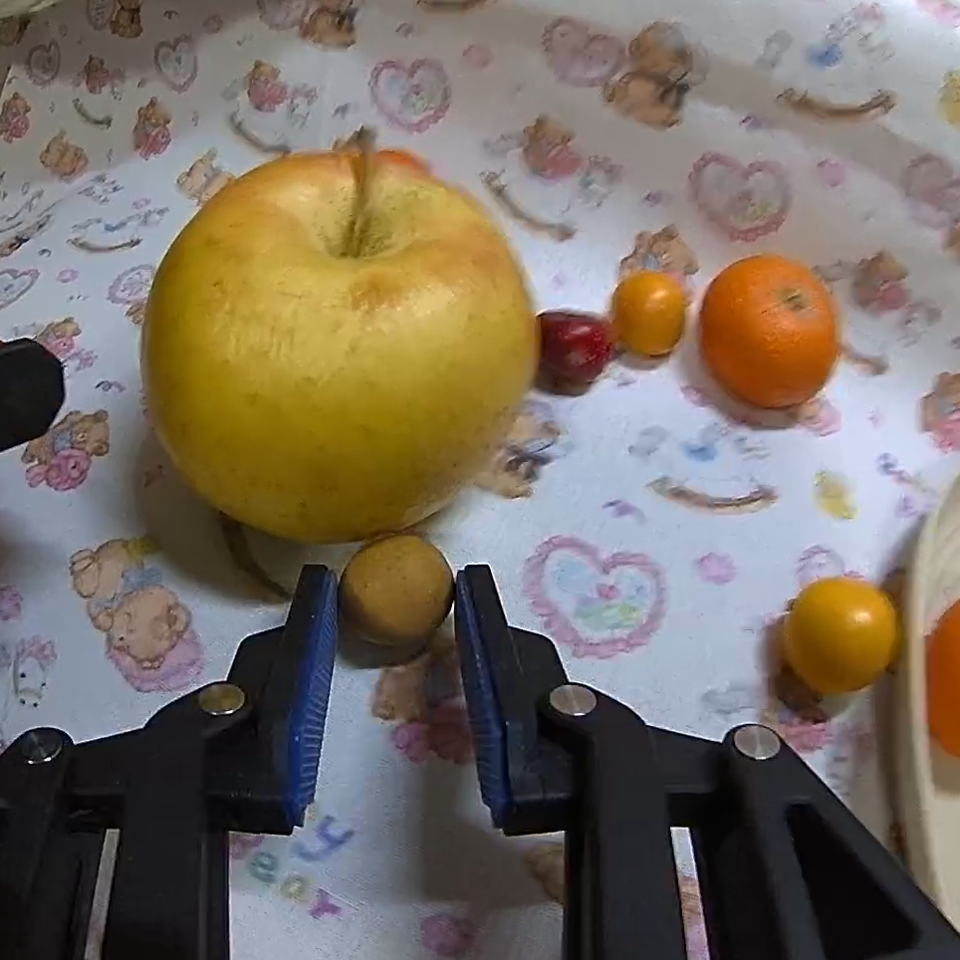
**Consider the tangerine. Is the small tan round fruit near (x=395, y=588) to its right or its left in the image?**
left

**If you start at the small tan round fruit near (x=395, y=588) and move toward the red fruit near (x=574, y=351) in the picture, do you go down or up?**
up

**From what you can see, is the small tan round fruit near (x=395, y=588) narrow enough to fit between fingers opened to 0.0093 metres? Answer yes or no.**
no

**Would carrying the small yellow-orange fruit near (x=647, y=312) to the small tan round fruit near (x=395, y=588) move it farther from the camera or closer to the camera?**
closer

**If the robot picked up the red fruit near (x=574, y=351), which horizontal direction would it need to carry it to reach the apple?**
left

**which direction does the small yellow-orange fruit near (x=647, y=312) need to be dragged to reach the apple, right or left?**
left

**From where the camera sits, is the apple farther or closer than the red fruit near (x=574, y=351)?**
closer

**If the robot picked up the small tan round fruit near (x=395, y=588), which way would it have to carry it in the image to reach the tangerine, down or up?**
up

